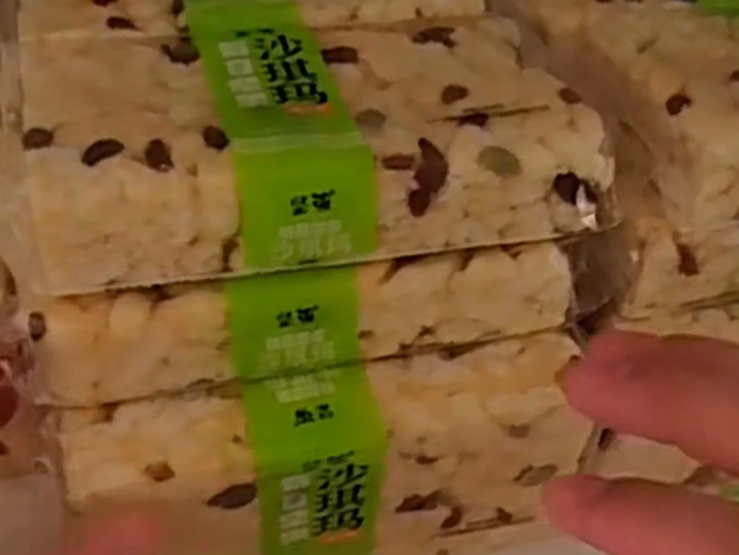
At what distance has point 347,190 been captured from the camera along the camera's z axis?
0.254 m

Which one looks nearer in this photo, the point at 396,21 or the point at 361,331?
the point at 361,331

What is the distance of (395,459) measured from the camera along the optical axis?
28.0cm

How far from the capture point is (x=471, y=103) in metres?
0.278

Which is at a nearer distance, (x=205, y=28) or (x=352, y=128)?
(x=352, y=128)

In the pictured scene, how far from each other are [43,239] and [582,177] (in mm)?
140

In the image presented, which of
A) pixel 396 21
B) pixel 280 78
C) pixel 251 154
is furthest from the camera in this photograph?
pixel 396 21

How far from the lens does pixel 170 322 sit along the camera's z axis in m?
0.257

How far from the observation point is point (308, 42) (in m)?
0.298

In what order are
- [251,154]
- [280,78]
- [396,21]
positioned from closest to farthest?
[251,154], [280,78], [396,21]

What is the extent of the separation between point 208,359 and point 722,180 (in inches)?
5.77

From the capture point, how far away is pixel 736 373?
0.216 meters

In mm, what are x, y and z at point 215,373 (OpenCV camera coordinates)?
(-41, 26, 269)

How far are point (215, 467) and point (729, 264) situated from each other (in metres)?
0.164

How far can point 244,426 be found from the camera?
0.267 m

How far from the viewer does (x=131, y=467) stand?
258 mm

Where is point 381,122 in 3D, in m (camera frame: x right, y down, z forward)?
(0.003, -0.042, 0.269)

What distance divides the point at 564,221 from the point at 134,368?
12.3cm

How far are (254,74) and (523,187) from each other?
3.23 inches

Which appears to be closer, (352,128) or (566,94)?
(352,128)

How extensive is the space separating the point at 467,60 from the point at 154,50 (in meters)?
0.093

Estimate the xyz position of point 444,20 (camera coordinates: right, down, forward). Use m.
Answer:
(0.024, -0.082, 0.320)

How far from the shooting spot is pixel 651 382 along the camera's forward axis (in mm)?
213
